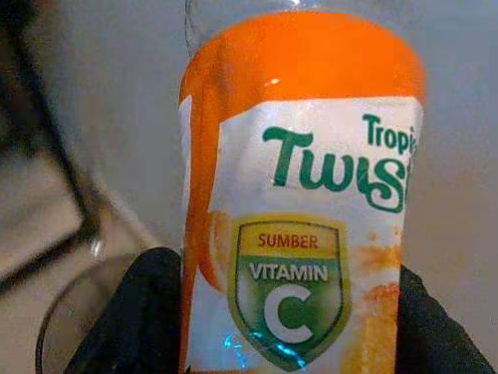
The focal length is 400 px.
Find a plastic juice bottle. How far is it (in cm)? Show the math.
Location: (304, 90)
Opposite edges: (185, 232), (400, 241)
Size in the image = √((400 − 185)² + (241 − 232)²) = 215 px
Physical size ≈ 3.6 cm
Distance from the camera = focal length × physical size / size in the image = 400 × 3.6 / 215 = 6.7 cm
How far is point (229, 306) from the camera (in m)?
0.065
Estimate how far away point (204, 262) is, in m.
0.067
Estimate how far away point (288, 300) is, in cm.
6.4
